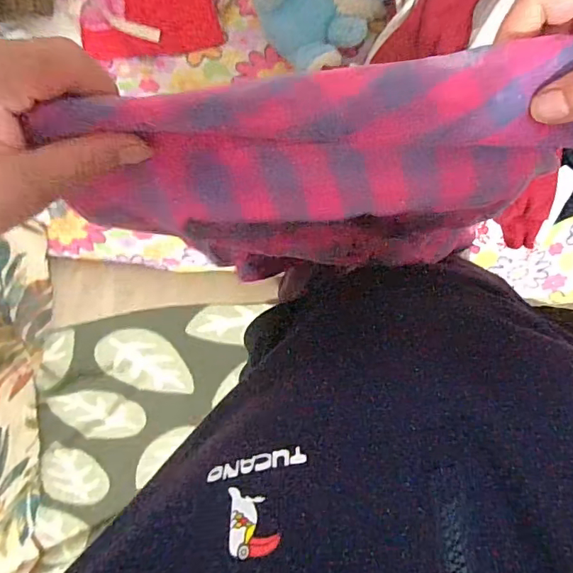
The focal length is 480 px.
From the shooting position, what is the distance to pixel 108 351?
1023 millimetres

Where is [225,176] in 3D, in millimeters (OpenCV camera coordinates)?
(-28, -57, 243)

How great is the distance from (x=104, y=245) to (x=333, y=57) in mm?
564

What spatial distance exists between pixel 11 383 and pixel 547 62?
1.006 meters

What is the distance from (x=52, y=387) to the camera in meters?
1.038

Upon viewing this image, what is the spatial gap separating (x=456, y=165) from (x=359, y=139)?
0.049 meters

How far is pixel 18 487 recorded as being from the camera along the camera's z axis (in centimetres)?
103.5

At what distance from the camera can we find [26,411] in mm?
1003

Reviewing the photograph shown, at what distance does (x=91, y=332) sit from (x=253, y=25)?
0.662 metres

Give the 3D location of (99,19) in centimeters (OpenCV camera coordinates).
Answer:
(-31.2, -46.2, 84.3)

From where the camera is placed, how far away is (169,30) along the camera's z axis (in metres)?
0.853

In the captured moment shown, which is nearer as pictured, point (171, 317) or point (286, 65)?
point (286, 65)

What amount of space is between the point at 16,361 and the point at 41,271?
0.166m

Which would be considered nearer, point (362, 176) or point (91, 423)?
point (362, 176)

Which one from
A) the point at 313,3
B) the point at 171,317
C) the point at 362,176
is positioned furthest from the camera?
the point at 171,317

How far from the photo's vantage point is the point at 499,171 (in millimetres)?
218

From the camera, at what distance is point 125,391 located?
40.65 inches

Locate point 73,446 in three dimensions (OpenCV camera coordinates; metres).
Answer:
(-0.415, 0.313, 1.077)

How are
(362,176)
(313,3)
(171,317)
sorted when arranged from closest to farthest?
(362,176) → (313,3) → (171,317)

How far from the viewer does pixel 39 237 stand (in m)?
0.967

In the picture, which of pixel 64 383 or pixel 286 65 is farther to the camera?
pixel 64 383

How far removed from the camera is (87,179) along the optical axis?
230 millimetres

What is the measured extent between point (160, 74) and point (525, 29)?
2.694 ft
